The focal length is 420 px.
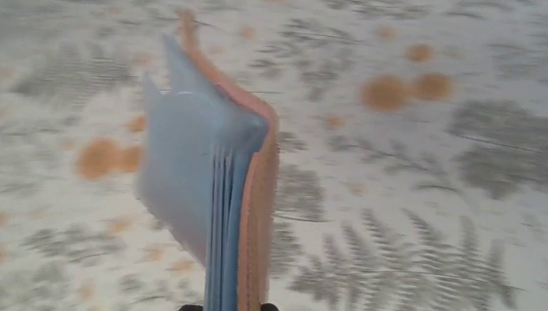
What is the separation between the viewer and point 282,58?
0.426 metres

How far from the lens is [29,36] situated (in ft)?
1.621

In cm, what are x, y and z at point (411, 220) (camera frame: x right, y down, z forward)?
(10.6, 5.1, 33.8)

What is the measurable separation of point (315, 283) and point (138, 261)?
0.151m

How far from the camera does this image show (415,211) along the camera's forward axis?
1.119 feet

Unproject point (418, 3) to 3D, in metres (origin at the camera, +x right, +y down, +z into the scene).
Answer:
(0.138, -0.147, 0.433)

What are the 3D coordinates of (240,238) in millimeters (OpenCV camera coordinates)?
(-7, 17, 83)

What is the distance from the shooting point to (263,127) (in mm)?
101

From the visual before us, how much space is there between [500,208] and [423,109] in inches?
3.97

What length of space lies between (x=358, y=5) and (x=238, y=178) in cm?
39.6

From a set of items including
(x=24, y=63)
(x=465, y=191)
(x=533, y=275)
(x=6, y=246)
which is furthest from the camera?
(x=24, y=63)

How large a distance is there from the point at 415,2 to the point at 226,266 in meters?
0.419

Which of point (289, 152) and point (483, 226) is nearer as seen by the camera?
point (483, 226)

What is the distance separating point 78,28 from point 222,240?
49.2 centimetres

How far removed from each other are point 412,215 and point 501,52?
17.5cm

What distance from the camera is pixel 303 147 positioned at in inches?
14.89

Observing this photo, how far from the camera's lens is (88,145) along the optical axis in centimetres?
40.9

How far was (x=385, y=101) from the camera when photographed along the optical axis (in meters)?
0.389

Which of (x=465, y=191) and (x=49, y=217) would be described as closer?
(x=465, y=191)

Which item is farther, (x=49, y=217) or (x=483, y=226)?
(x=49, y=217)

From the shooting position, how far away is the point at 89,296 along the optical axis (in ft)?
1.111

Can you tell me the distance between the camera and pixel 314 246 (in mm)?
337

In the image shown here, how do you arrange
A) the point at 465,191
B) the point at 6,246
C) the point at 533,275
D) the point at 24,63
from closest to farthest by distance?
the point at 533,275 → the point at 465,191 → the point at 6,246 → the point at 24,63
